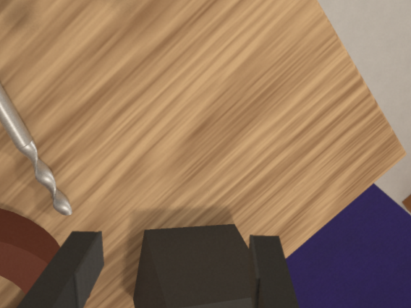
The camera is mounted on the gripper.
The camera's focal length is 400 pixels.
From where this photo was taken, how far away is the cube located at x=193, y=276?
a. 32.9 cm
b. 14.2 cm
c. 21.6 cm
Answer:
c.
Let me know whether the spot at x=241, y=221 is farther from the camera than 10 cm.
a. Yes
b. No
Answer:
a.
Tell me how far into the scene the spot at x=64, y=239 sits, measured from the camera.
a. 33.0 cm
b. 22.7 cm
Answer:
b.
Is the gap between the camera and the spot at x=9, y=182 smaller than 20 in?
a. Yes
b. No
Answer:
a.
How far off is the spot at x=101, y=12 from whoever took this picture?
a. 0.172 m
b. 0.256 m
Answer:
a.
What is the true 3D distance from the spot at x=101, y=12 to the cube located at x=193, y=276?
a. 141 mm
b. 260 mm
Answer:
a.
